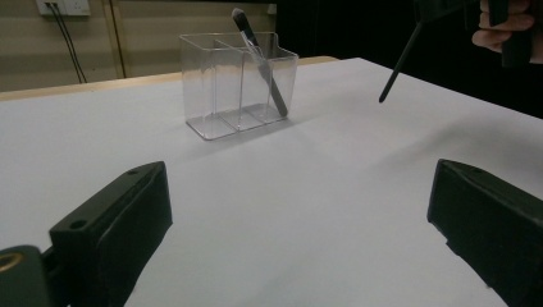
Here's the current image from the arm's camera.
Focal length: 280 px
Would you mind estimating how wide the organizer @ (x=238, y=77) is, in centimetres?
about 13.1 centimetres
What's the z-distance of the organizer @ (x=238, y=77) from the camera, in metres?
about 0.291 metres
